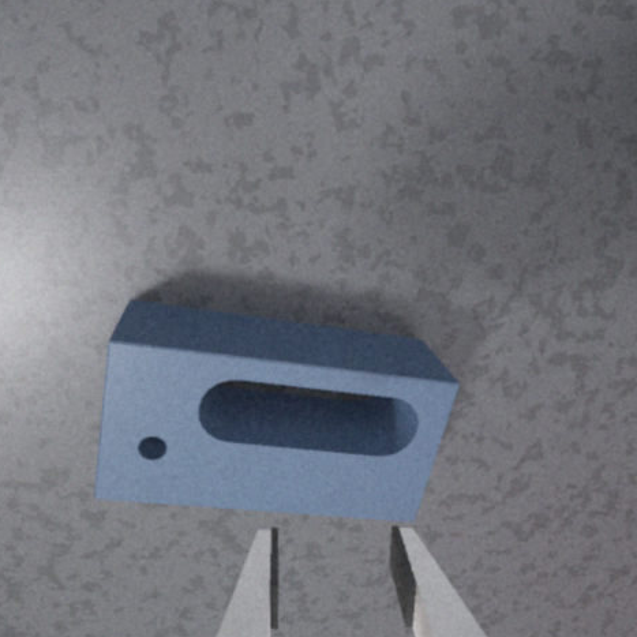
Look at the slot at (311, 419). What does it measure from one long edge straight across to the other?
2.0 centimeters

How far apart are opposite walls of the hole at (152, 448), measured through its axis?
0.8 centimeters

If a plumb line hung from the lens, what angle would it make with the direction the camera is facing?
24°

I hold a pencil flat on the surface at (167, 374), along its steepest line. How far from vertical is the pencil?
90°

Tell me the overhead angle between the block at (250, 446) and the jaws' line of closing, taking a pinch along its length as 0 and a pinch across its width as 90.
11°

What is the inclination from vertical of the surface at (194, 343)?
0°

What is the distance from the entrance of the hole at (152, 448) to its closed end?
0.8 centimeters

